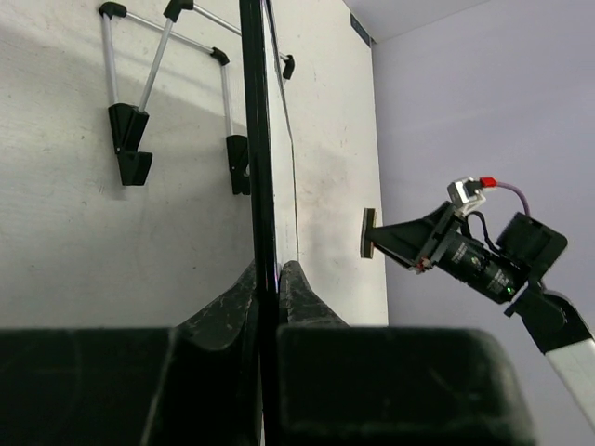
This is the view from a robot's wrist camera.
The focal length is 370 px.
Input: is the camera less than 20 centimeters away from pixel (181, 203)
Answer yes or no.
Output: No
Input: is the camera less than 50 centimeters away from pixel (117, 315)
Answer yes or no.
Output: Yes
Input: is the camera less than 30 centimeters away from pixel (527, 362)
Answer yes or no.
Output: No
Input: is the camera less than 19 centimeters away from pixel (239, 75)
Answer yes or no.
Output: No
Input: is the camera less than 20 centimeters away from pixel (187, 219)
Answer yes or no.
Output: No
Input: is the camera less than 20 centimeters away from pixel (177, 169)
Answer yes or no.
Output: No
